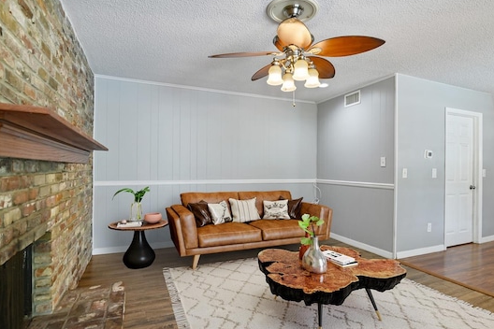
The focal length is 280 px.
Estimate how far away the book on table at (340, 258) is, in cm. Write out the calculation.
Endpoints: (322, 251), (357, 264)
Actual size ≈ 31.3 cm
Size in the image = sqrt((357 - 322)^2 + (264 - 251)^2) = 37 px
Distance from the camera = focal length * actual size / size in the image = 280 * 31.3 / 37 = 236.9 cm
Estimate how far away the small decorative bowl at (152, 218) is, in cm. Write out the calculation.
Endpoints: (143, 219), (162, 217)
Actual size ≈ 22.6 cm
Size in the image = sqrt((162 - 143)^2 + (219 - 217)^2) = 19 px
Distance from the camera = focal length * actual size / size in the image = 280 * 22.6 / 19 = 333.1 cm
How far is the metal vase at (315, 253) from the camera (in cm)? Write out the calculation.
Endpoints: (316, 236), (316, 274)
Actual size ≈ 28.3 cm
Size in the image = 274 - 236 = 38 px
Distance from the camera = focal length * actual size / size in the image = 280 * 28.3 / 38 = 208.5 cm
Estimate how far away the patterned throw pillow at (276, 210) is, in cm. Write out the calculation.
Endpoints: (263, 209), (288, 209)
Actual size ≈ 36.1 cm
Size in the image = 288 - 263 = 25 px
Distance from the camera = focal length * actual size / size in the image = 280 * 36.1 / 25 = 404.3 cm
